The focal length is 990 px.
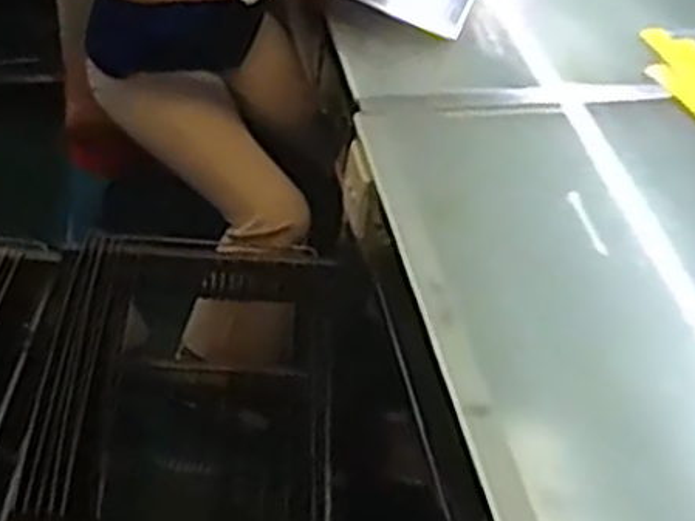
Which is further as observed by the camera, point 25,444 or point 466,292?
point 25,444

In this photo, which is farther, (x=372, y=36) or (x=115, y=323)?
(x=372, y=36)

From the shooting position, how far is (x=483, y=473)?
84.7 centimetres

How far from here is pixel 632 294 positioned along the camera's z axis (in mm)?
1053

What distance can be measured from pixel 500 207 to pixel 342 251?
0.406 metres

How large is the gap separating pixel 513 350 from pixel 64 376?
580 millimetres

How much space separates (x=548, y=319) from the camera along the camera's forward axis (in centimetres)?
104.4

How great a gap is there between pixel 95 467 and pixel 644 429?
606 millimetres

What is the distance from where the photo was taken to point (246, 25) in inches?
70.27

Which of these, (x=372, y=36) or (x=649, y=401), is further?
(x=372, y=36)

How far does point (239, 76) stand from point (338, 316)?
557 millimetres

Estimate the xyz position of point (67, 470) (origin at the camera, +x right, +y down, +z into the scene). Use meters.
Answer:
(-0.335, 0.252, 1.133)

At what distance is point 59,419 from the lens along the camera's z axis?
1187 mm

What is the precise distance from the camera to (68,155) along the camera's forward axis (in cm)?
187.1

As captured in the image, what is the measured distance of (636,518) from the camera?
91.6 centimetres

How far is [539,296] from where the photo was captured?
105.9 centimetres

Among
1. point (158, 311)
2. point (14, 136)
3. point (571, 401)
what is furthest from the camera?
point (14, 136)

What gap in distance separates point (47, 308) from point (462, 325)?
0.649 m

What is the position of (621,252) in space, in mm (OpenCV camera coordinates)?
(277, -3, 1094)

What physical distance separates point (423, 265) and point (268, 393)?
0.819 ft

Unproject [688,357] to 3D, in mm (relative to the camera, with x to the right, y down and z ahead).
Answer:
(320, 98, 1012)

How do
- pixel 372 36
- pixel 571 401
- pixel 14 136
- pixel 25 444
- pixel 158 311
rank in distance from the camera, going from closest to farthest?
pixel 571 401 → pixel 25 444 → pixel 372 36 → pixel 158 311 → pixel 14 136

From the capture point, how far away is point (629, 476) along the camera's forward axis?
3.070 feet
